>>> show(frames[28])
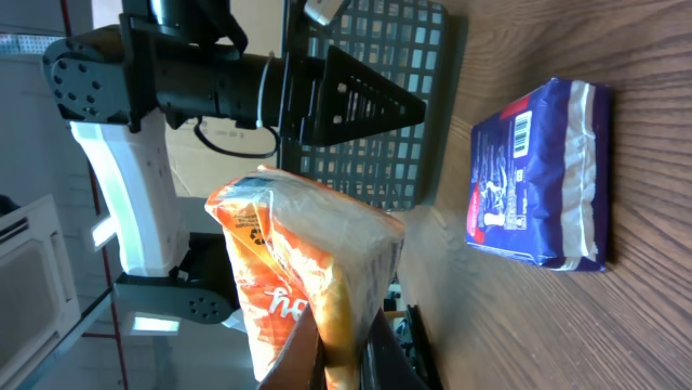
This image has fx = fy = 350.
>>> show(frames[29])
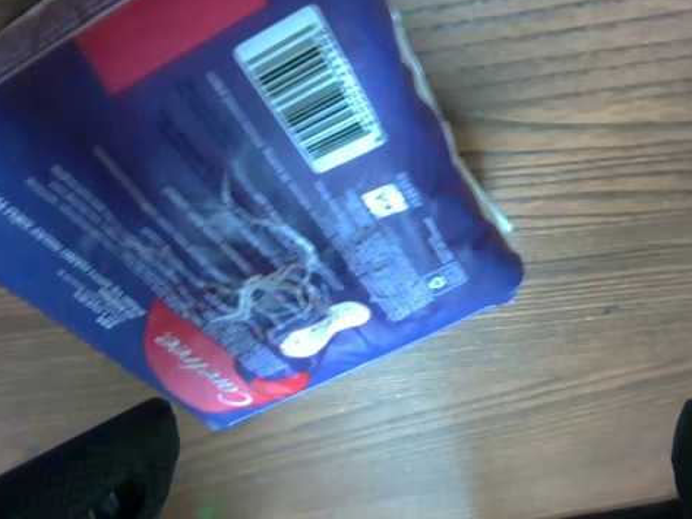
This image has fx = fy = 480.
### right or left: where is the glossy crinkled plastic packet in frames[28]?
Right

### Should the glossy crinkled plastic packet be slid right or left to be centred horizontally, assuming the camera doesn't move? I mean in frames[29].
Right

